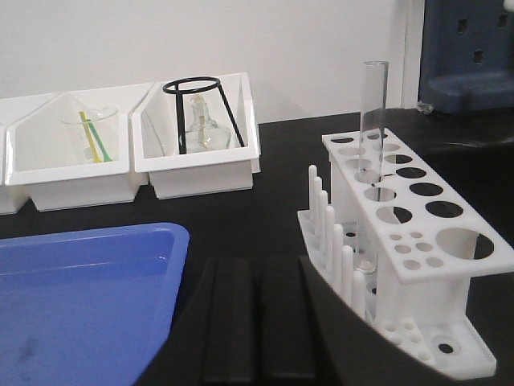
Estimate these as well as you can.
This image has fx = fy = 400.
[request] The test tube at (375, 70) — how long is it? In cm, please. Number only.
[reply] 9.2
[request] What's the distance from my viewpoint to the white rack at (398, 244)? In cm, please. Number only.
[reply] 23.7
